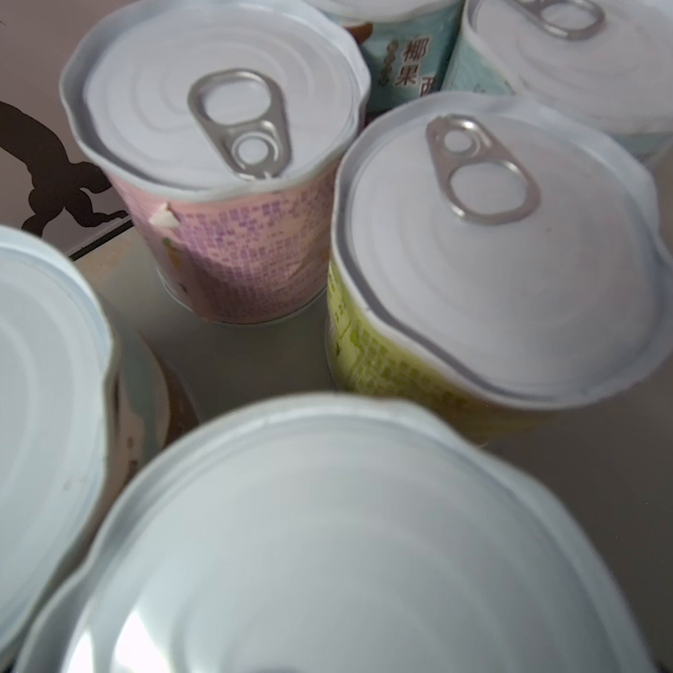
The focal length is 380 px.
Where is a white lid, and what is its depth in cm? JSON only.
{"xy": [544, 307], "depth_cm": 7.4}
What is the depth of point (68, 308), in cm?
6.9
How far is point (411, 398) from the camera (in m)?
0.084
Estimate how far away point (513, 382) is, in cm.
6.8
